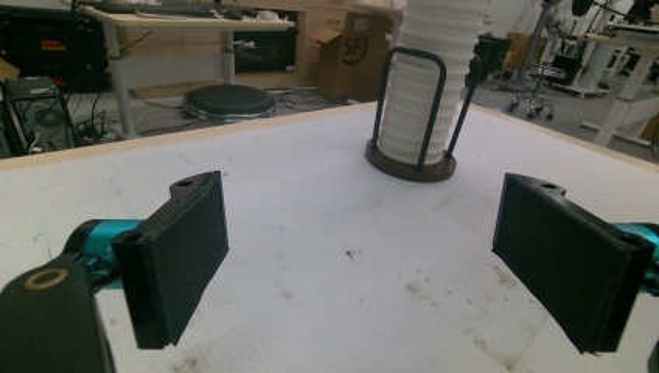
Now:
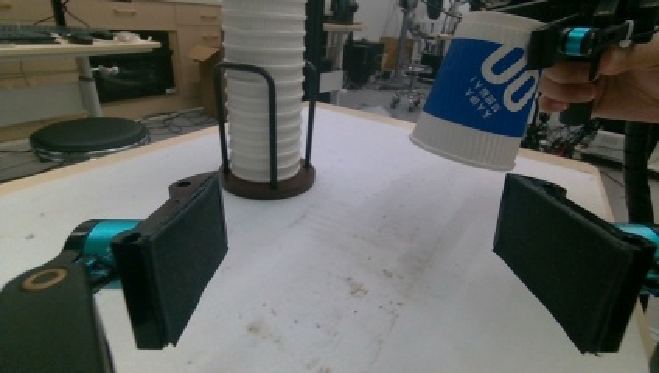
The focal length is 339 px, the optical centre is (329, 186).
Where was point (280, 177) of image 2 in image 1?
[427, 162]
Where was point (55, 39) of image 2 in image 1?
[213, 14]
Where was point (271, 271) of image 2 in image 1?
[421, 244]
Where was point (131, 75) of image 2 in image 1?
[256, 50]
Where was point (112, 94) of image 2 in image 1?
[243, 66]
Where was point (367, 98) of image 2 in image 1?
[481, 98]
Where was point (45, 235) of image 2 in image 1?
[235, 175]
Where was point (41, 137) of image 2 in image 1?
[194, 96]
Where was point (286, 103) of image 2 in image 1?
[451, 92]
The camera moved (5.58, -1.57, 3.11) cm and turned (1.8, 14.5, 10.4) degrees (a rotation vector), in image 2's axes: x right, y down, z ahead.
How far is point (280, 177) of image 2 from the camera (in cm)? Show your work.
Match in image 1: (427, 162)
Lens distortion: small
With the camera's turn undone = (427, 162) rotated by (-1.8, -14.5, -10.4) degrees = (334, 164)
Parallax in x = 334 - 280 = 54 px
Pixels from centre = 334 - 329 = 5 px
Depth = (focal length * move right - pixels from centre * move ahead) / parallax = (339 * 5.58 - 5 * 3.11) / 54 = (1891.62 - 15.55) / 54 = 1876.07 / 54 = 34.7 cm
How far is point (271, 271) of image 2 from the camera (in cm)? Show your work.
Match in image 1: (421, 244)
Lens distortion: small
With the camera's turn undone = (421, 244) rotated by (-1.8, -14.5, -10.4) degrees = (343, 243)
Parallax in x = 343 - 271 = 72 px
Pixels from centre = 343 - 329 = 14 px
Depth = (focal length * move right - pixels from centre * move ahead) / parallax = (339 * 5.58 - 14 * 3.11) / 72 = (1891.62 - 43.54) / 72 = 1848.08 / 72 = 25.7 cm
